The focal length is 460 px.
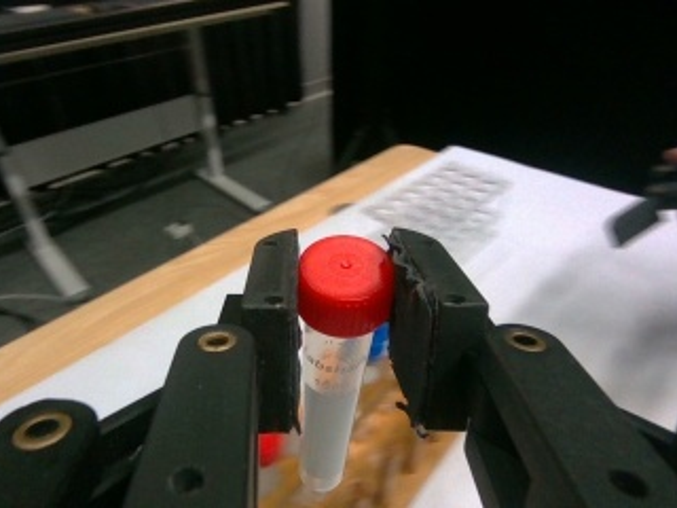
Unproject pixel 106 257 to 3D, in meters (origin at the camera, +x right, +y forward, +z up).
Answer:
(-0.821, 1.561, -0.012)

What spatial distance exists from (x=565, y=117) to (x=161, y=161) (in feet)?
5.883

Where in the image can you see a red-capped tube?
[335, 350]

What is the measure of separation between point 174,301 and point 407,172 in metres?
0.421

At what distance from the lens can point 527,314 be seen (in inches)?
17.62

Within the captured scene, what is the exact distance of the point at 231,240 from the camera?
0.587 meters

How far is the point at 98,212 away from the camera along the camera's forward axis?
1814 millimetres

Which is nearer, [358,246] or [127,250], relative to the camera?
[358,246]

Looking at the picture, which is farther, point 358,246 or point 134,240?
point 134,240

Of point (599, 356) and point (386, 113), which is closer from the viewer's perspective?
point (599, 356)

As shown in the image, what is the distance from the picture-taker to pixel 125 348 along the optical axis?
1.333 ft

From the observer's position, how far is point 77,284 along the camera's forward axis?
1392 millimetres

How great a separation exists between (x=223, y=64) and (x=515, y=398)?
2.543m

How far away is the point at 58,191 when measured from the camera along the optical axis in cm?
191.0

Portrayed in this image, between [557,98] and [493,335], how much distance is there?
3.782 feet

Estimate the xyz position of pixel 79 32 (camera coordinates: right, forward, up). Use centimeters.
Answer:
(-68.8, 116.0, 58.8)

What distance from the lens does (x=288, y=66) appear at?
2.639 m

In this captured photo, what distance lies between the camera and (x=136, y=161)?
220.6cm
